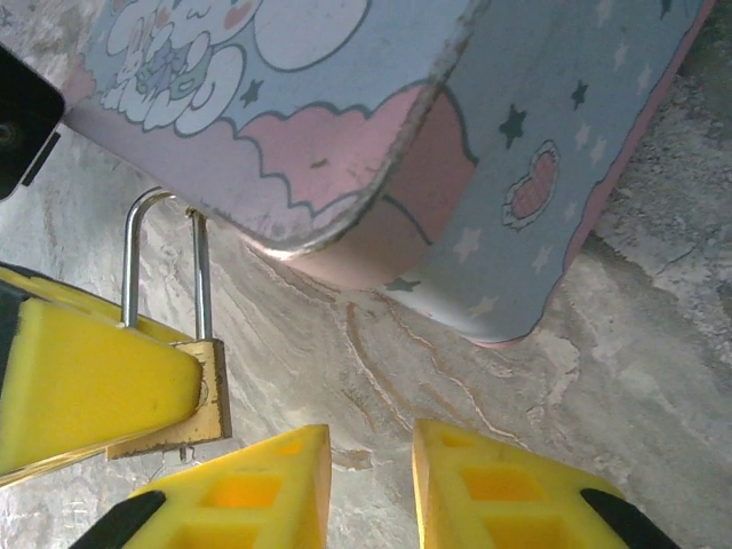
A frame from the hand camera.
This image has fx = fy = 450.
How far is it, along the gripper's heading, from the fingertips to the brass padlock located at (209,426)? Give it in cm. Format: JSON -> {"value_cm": 1.3}
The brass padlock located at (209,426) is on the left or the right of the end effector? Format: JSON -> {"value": "left"}
